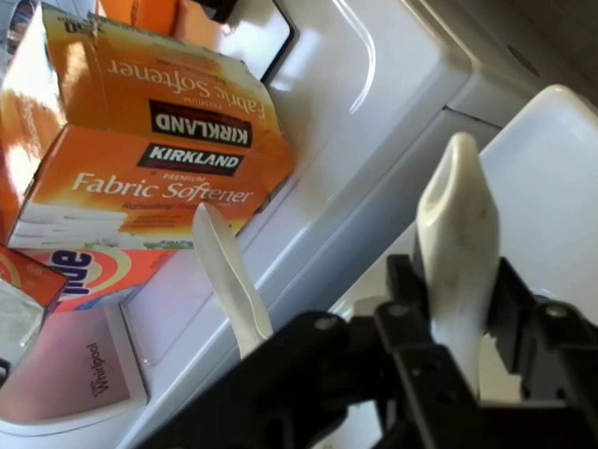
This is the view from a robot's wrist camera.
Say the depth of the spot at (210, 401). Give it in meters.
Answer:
0.095m
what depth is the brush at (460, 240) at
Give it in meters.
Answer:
0.141m
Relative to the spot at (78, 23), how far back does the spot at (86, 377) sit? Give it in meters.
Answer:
0.262m
